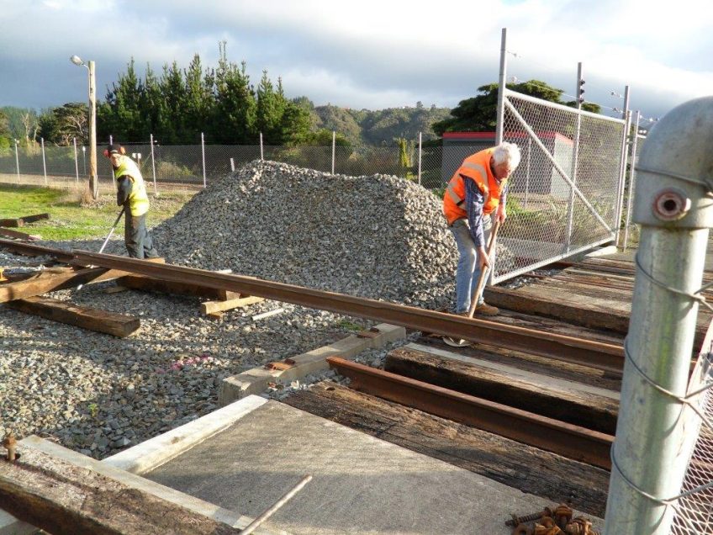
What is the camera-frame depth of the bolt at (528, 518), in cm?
271.9
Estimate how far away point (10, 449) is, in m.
2.666
